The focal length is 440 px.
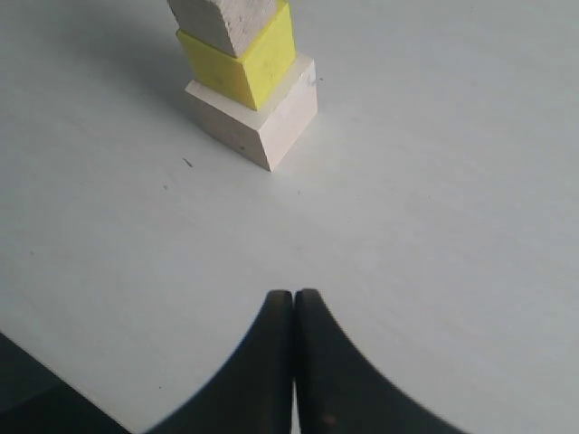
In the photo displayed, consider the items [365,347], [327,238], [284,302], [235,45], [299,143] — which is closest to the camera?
[284,302]

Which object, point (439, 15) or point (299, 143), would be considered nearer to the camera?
point (299, 143)

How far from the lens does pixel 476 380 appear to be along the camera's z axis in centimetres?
34.4

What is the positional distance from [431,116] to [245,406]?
0.407 meters

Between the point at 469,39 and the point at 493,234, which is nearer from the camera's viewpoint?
the point at 493,234

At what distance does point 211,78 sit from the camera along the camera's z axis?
349mm

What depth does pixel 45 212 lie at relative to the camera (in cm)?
43.5

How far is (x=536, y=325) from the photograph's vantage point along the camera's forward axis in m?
0.354

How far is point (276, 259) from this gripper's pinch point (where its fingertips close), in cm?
27.5

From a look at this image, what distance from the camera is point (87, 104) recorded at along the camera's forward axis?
0.477m

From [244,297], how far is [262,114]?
157 millimetres

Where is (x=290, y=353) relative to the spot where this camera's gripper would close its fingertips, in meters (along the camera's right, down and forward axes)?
(-0.001, -0.002, -0.027)

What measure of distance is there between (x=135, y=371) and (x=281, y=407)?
346 mm

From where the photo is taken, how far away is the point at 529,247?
0.376m

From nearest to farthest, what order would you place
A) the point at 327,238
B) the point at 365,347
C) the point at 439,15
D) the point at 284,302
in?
the point at 284,302
the point at 365,347
the point at 327,238
the point at 439,15

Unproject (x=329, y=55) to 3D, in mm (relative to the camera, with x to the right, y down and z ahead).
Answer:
(43, -151, 469)

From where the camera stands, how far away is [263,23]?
1.016 ft

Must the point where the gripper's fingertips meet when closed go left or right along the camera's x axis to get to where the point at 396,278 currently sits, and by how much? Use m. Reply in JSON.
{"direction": "right", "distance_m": 0.090}

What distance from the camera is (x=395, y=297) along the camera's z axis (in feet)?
1.221

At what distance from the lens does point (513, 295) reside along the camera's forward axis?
36.4 cm

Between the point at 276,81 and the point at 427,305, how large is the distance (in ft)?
0.722

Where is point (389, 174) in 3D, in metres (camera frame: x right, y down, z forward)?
(0.094, -0.023, 0.413)

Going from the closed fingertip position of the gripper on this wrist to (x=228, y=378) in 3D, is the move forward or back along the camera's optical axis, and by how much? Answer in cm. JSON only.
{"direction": "back", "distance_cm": 4.5}

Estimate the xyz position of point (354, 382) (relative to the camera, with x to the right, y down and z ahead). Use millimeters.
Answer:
(11, 30, 74)

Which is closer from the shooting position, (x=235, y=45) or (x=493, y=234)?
(x=235, y=45)

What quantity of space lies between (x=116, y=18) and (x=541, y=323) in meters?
0.528

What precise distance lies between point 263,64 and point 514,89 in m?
0.256
